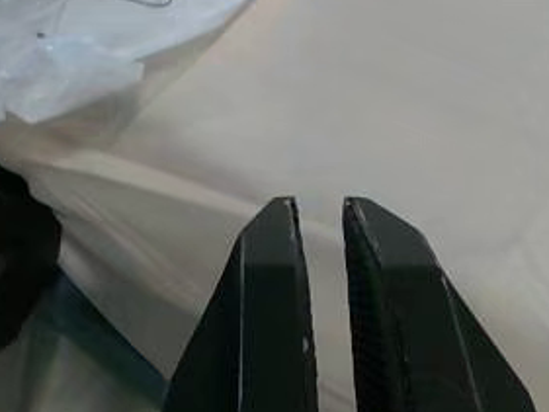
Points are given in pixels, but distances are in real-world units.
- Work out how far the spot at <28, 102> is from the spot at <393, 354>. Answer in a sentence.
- The 3D distance between the spot at <28, 102> and the spot at <393, 354> comes to 168 mm.
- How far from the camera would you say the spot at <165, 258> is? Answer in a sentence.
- The z-distance from the camera to the spot at <165, 258> is 238 mm.
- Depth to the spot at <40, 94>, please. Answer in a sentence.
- Relative to the camera, the spot at <40, 94> sits at a depth of 220 mm.
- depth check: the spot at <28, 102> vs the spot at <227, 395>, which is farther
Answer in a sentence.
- Comparing the spot at <28, 102> with the spot at <227, 395>, the object at greater depth is the spot at <28, 102>.
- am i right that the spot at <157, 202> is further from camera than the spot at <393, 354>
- Yes
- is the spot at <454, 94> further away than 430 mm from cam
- No
